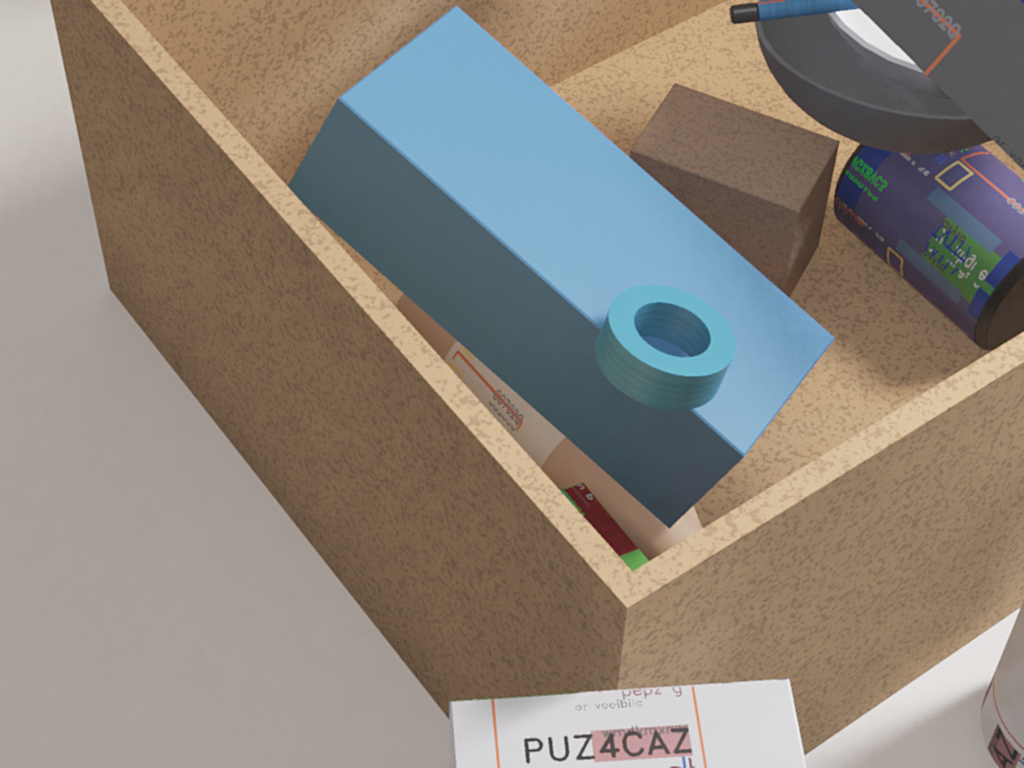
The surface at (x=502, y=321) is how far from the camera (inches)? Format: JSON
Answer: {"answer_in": 33.0}
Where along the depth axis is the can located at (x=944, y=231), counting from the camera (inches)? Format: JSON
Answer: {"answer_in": 37.6}
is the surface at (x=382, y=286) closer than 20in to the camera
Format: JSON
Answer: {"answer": false}
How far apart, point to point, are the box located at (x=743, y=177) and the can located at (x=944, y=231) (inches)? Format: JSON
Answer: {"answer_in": 3.9}
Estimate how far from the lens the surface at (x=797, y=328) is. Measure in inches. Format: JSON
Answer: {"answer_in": 33.9}
